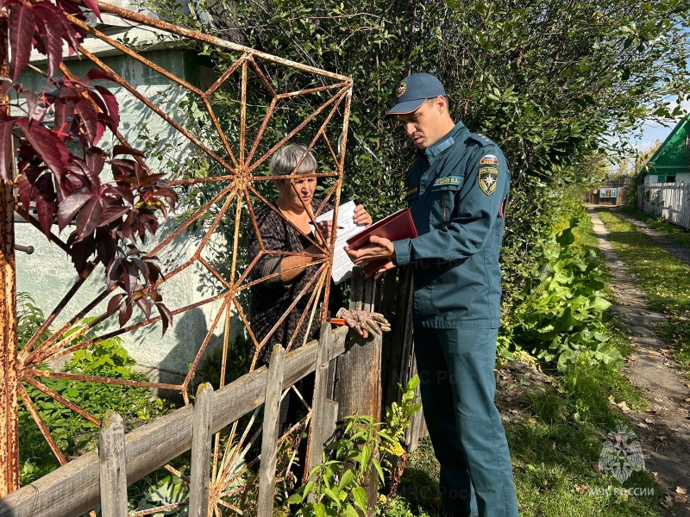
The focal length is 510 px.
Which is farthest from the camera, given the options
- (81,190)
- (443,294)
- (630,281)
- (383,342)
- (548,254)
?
(630,281)

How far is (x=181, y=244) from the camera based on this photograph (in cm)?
410

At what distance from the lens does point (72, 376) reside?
133 centimetres

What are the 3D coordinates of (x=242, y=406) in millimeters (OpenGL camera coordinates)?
(-355, -514, -1770)

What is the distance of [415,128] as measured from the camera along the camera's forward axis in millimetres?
2592

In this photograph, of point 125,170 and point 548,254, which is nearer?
point 125,170

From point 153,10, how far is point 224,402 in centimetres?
331

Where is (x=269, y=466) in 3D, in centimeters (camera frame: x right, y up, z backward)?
(-29, -81, -197)

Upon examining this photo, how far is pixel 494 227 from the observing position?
251 cm

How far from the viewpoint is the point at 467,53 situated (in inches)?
148

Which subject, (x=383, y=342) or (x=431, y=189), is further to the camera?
(x=383, y=342)

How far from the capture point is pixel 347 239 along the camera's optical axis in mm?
2537

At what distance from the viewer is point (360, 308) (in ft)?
8.50

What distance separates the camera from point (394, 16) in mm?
3619

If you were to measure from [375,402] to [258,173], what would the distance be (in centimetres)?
208

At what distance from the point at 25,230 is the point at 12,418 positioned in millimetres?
4390

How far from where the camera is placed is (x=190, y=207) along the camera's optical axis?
154 inches

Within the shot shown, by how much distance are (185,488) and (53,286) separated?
2.88m

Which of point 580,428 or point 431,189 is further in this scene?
point 580,428

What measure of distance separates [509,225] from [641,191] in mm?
28142

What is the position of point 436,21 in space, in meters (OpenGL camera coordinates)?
(0.67, 1.73, -3.72)

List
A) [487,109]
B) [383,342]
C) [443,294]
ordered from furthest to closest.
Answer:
[487,109] → [383,342] → [443,294]

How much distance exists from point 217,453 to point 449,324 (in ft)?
3.85
